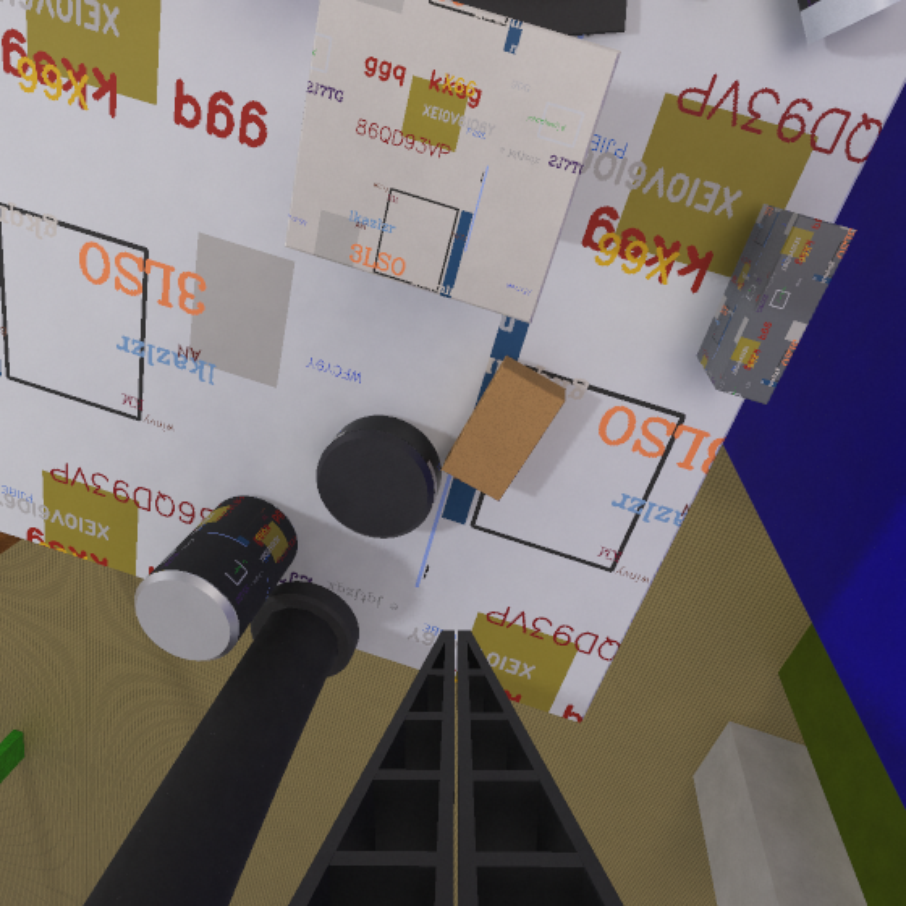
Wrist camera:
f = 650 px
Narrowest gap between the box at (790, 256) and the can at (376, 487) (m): 0.183
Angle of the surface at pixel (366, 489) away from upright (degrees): 90
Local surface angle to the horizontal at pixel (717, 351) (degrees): 90
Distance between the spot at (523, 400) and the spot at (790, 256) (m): 0.166
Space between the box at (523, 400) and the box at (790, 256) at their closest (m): 0.083
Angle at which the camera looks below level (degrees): 63
